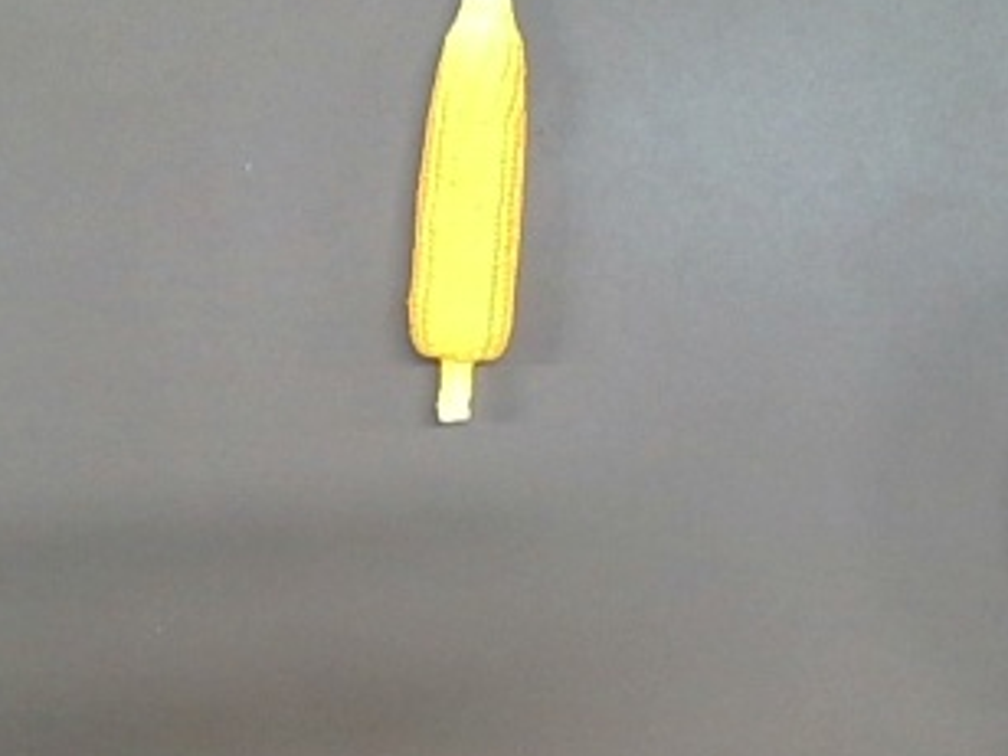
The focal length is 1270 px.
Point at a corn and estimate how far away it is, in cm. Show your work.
Position in the image: (469, 194)
Opposite edges: (421, 186), (522, 193)
Apparent size = √((522 − 421)² + (193 − 186)²) = 101 px
Physical size ≈ 4.7 cm
Depth = focal length × physical size ÷ apparent size = 1270 × 4.7 ÷ 101 = 59.1 cm
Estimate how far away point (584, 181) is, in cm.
61.3
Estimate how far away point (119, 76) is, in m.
0.61
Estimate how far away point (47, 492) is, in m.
0.66
